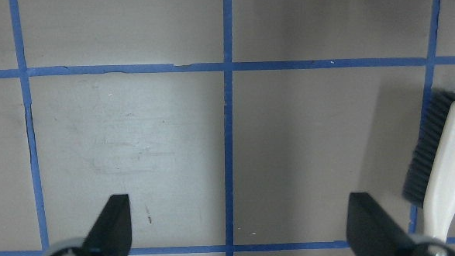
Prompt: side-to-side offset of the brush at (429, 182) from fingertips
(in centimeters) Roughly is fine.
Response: 23 to the right

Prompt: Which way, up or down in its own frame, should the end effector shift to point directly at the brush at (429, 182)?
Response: down

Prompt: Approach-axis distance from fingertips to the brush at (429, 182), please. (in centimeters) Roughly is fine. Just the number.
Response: 24

